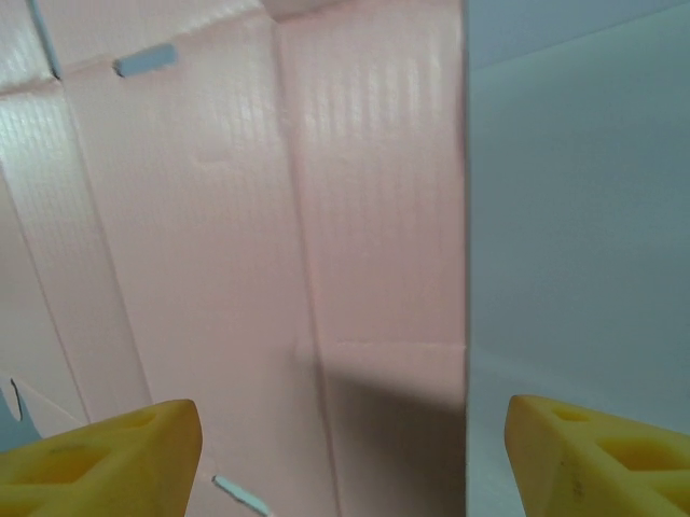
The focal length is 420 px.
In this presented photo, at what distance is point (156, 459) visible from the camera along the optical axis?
7.5cm

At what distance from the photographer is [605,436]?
72 mm

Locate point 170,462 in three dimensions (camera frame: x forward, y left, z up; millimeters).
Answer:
(81, 34, -40)

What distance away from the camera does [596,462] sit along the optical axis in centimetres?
6.4

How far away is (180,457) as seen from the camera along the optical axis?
0.09m

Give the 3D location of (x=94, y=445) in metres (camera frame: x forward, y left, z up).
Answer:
(0.072, 0.044, -0.033)

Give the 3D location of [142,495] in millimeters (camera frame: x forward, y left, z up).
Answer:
(70, 35, -40)

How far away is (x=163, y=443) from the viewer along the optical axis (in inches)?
3.06

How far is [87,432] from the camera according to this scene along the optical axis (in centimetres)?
7.6

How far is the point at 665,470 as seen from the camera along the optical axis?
0.218ft

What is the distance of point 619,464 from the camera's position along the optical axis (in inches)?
2.52

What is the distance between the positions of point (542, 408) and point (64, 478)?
0.289 feet

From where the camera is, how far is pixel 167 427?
8.0cm

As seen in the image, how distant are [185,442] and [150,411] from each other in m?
0.01
